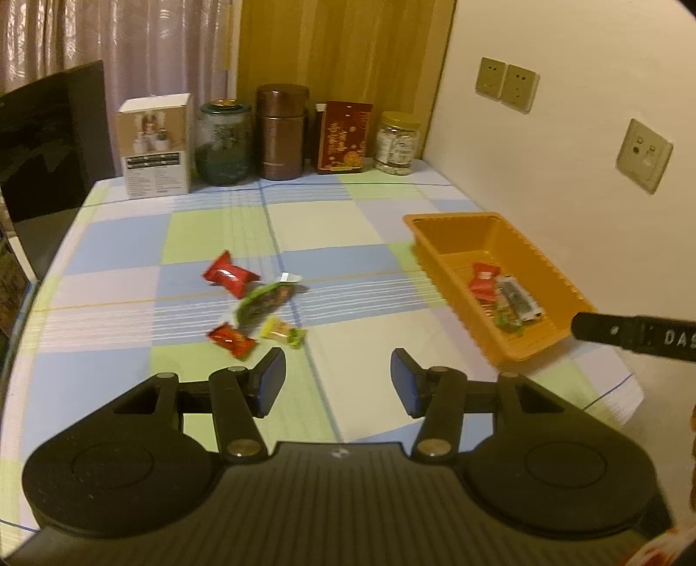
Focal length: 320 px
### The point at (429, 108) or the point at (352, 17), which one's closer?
the point at (352, 17)

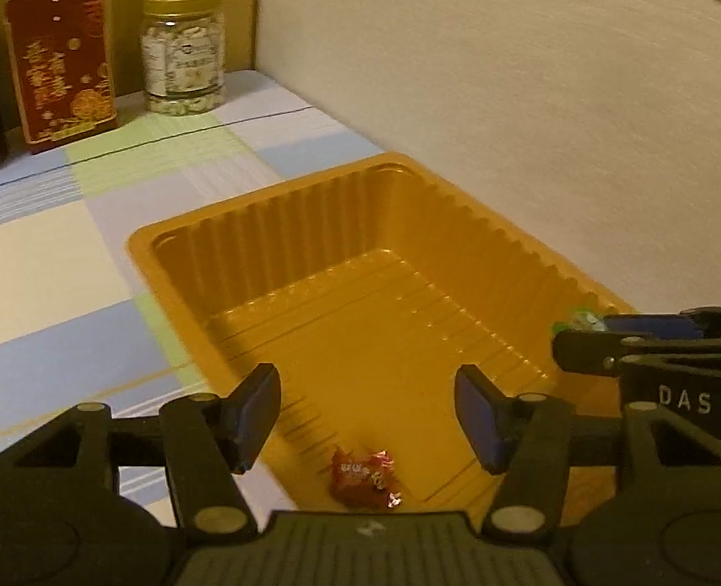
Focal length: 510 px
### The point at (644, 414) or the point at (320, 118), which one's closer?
the point at (644, 414)

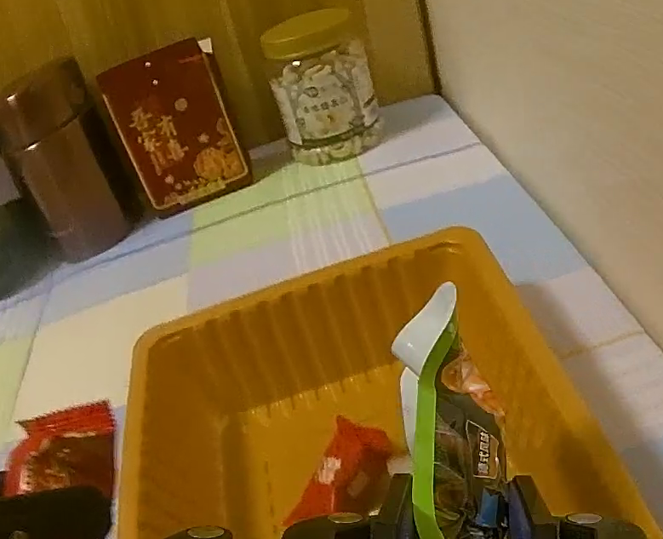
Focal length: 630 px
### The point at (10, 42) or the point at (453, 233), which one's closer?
the point at (453, 233)

